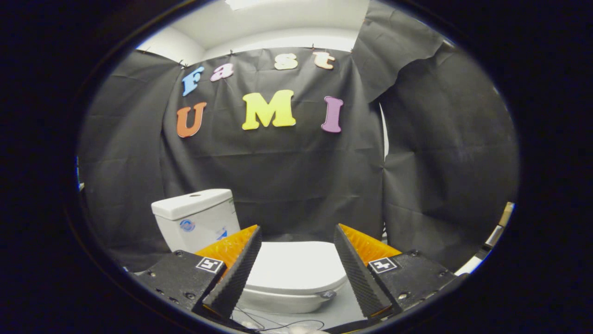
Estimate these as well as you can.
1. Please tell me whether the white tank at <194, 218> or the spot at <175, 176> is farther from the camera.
spot at <175, 176>
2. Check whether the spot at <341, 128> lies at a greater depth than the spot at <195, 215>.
yes
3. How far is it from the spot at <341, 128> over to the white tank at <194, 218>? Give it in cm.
106.4
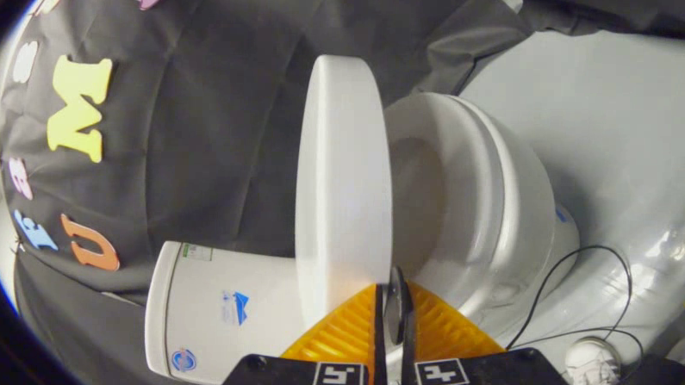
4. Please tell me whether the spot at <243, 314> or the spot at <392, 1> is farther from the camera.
spot at <392, 1>
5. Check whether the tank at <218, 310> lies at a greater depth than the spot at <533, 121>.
no
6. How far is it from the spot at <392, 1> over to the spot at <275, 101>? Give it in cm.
55.2
